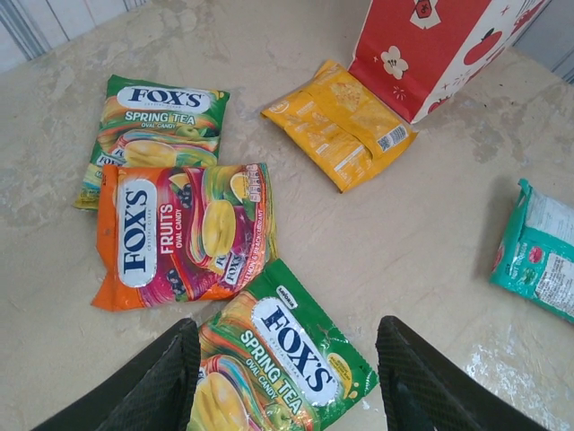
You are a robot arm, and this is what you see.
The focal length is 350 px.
**Question:** I need to know if the table at (431, 233) is closer than 48 centimetres to the camera. Answer yes or no. If something is missing from the image, reply "null".
**Answer:** Yes

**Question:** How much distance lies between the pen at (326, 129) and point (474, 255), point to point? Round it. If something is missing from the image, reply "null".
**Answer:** null

